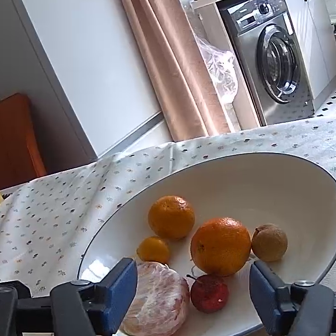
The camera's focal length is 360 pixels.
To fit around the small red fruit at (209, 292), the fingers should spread 3 cm.
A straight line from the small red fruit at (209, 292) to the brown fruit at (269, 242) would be 5 cm long.
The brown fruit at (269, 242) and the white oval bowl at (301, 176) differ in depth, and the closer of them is the brown fruit.
